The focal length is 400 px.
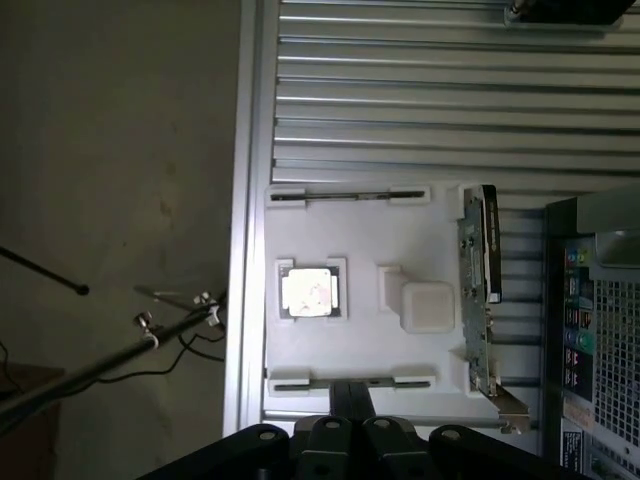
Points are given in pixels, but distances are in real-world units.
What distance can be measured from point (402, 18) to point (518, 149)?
0.555 feet

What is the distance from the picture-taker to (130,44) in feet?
4.281

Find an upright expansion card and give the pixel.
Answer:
[478, 290]

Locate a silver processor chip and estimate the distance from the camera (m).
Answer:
(310, 292), 0.351 m

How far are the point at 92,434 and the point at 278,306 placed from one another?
4.122 feet

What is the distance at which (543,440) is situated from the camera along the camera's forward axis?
1.150ft

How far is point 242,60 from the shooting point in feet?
1.252

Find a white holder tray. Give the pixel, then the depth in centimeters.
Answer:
[401, 349], 36.1 centimeters

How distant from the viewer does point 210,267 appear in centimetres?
125.1

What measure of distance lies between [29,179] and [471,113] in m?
1.440

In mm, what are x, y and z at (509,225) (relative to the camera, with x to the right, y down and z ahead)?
(181, -18, 373)

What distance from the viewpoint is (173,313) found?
4.112 feet

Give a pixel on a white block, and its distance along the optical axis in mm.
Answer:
[425,304], 221 mm

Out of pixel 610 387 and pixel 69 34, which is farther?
pixel 69 34

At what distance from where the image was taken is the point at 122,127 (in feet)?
4.241

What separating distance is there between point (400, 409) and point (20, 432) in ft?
4.065

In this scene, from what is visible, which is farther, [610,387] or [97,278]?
[97,278]

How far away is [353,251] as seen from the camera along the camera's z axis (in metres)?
0.364

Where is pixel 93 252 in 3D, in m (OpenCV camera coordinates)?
(-0.737, 0.026, 1.276)

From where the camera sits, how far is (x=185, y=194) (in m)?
1.269
